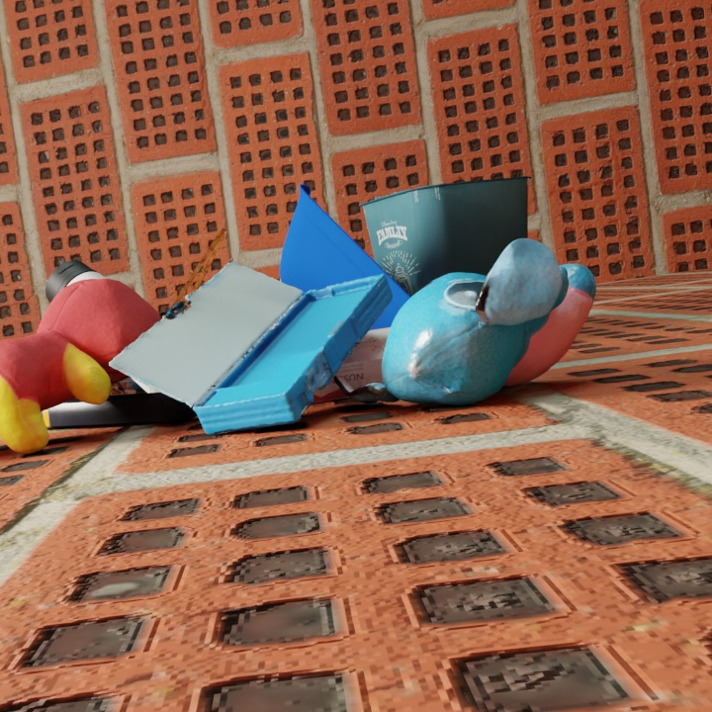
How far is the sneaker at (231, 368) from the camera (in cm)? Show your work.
Opposite edges: (141, 386), (308, 298)
True size parallel to the image plane ≈ 22.6 cm
Apparent size = sqrt((308 - 141)^2 + (386 - 298)^2) = 189 px
Focal length ≈ 910 px
Depth = focal length * true size / apparent size = 910 * 22.6 / 189 = 108.8 cm
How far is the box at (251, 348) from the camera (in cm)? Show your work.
Opposite edges: (111, 365), (391, 291)
True size parallel to the image plane ≈ 25.8 cm
Apparent size = sqrt((391 - 111)^2 + (365 - 291)^2) = 290 px
Depth = focal length * true size / apparent size = 910 * 25.8 / 290 = 81.0 cm
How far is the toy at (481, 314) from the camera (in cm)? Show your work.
Opposite edges: (341, 396), (591, 274)
True size parallel to the image plane ≈ 22.3 cm
Apparent size = sqrt((591 - 341)^2 + (396 - 274)^2) = 278 px
Depth = focal length * true size / apparent size = 910 * 22.3 / 278 = 73.0 cm
